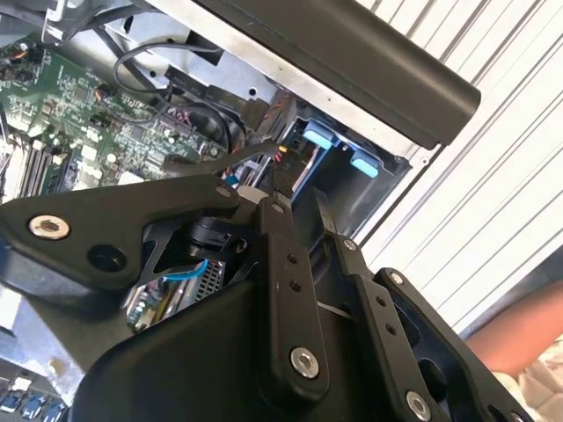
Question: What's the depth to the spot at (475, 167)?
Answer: 365 millimetres

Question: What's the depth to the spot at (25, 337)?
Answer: 66 millimetres

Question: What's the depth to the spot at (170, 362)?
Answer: 60 millimetres

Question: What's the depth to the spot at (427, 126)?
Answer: 175 millimetres

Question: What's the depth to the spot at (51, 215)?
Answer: 69 millimetres

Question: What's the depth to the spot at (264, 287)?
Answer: 82 millimetres

